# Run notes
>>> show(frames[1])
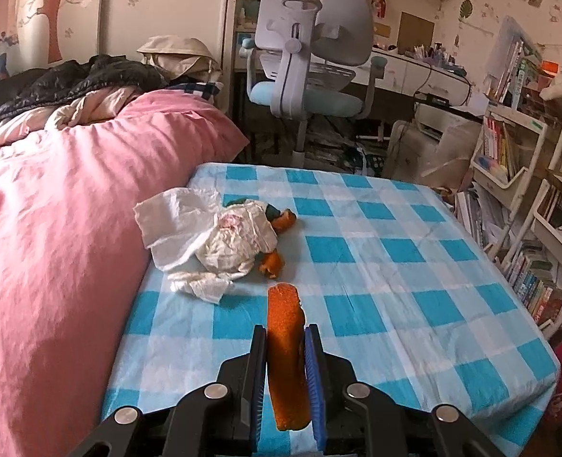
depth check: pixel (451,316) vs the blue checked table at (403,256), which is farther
The blue checked table at (403,256).

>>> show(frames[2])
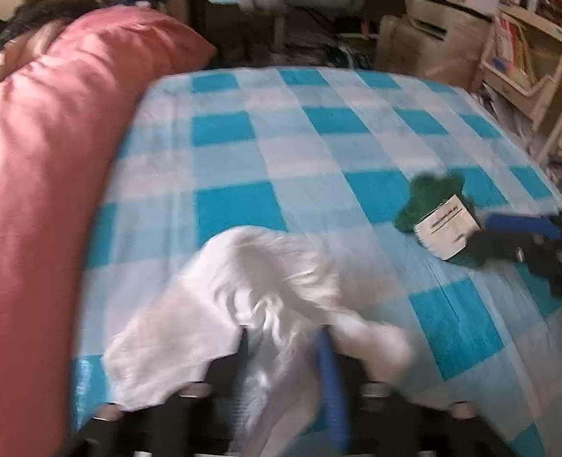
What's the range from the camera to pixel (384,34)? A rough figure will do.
Roughly 1.09 m.

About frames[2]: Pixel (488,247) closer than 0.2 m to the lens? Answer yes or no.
Yes.

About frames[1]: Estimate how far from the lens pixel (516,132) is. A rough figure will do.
Roughly 0.89 m.

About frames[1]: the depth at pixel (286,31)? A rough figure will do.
Roughly 0.70 m.

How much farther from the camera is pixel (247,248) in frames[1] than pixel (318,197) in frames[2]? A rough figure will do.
0.10 m.

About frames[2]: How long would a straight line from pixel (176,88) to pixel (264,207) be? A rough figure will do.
Roughly 0.23 m.

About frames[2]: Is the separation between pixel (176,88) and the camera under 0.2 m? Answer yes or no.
No.

